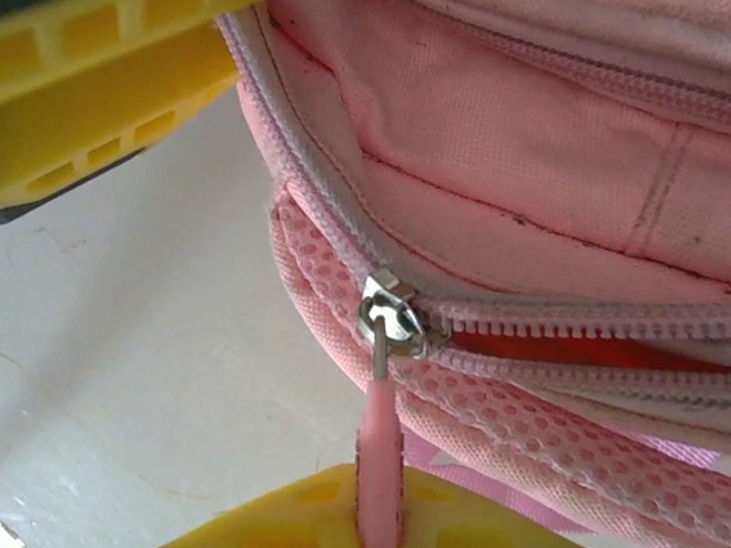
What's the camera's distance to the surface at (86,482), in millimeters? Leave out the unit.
213
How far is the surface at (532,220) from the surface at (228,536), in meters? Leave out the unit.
0.094
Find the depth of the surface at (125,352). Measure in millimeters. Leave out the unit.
208
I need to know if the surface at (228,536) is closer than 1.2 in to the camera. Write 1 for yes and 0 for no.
0
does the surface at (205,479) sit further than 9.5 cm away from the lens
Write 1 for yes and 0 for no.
1
